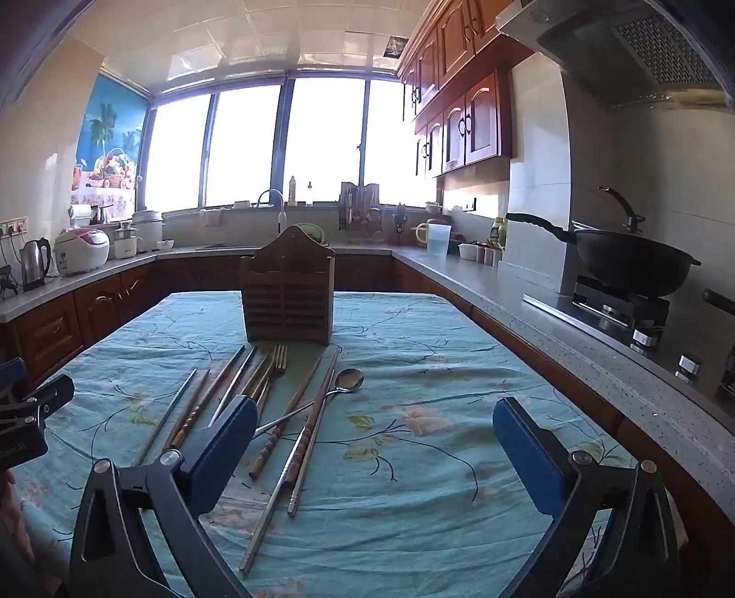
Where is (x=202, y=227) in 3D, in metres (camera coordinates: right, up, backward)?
(-1.285, 0.664, -1.778)

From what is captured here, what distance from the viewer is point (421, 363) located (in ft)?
1.311

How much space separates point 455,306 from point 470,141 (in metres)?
0.864

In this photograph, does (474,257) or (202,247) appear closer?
(474,257)

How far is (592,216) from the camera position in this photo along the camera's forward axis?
62.3 centimetres

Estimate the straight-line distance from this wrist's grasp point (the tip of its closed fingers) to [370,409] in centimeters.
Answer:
17.6

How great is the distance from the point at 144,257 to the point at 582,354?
1.860 m

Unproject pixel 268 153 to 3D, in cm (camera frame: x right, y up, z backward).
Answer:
(-83.0, 127.5, -186.5)

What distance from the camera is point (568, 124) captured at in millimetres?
540

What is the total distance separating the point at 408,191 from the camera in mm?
2094

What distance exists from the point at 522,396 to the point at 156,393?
46.0 cm

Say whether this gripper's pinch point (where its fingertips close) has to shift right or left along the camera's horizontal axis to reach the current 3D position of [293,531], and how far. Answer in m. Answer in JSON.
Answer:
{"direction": "left", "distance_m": 0.056}

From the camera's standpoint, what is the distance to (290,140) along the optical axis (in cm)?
185.3

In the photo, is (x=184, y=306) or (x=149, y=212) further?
(x=149, y=212)

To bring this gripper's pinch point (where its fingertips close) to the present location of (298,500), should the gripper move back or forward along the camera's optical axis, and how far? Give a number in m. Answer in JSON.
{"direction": "forward", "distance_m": 0.044}

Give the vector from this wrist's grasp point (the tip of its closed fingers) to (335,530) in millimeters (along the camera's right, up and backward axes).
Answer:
(-27, -111, -22)

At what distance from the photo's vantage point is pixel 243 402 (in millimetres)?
93

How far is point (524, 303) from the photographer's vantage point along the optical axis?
0.553 metres

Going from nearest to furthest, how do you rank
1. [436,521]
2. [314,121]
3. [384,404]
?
[436,521]
[384,404]
[314,121]

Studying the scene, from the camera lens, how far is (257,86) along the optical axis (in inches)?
63.52

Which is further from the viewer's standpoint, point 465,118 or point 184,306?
point 465,118

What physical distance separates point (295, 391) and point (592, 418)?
38.2 cm

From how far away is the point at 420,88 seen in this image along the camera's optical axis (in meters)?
1.324

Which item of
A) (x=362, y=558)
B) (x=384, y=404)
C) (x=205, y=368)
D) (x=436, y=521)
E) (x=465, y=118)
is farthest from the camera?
(x=465, y=118)

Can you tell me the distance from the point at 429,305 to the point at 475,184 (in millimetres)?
1300

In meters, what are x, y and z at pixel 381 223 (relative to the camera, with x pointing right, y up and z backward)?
(0.054, 0.609, -1.811)

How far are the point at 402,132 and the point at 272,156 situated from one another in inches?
41.23
